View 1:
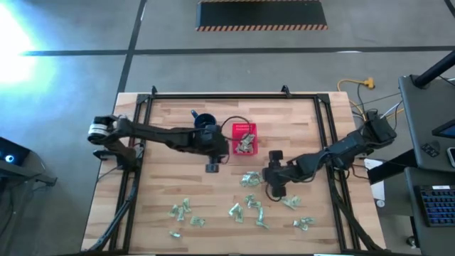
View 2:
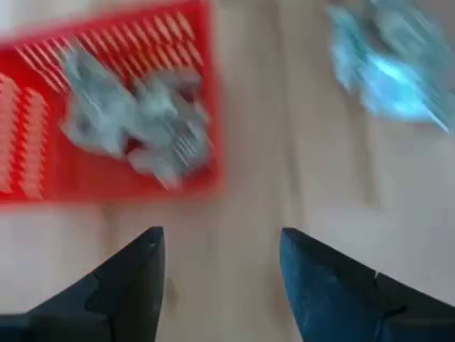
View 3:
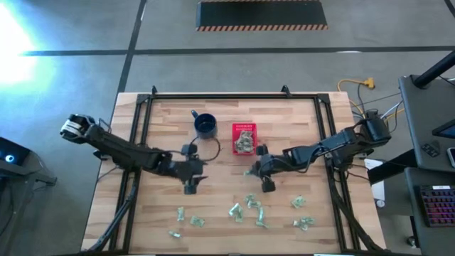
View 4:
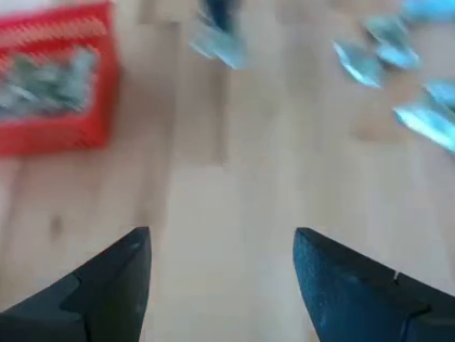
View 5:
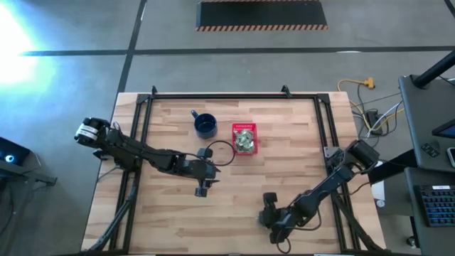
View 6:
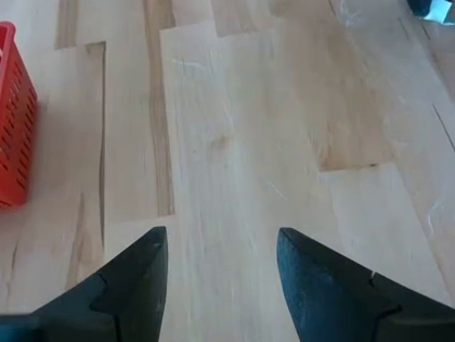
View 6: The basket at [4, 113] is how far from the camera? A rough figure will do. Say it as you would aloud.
nineteen centimetres
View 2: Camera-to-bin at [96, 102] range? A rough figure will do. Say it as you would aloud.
twenty-three centimetres
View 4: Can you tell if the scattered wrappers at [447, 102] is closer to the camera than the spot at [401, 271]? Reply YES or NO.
NO
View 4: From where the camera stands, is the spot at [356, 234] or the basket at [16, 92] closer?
the spot at [356, 234]
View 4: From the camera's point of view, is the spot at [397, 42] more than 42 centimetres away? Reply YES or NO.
NO
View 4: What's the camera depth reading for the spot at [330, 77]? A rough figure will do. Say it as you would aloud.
twenty-eight centimetres
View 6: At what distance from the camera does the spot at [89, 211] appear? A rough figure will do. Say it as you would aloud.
twenty-one centimetres
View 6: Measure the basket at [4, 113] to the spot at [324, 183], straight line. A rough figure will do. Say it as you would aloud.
nineteen centimetres
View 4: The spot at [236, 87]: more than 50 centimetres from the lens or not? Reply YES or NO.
NO
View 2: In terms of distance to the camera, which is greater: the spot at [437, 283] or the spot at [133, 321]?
the spot at [437, 283]
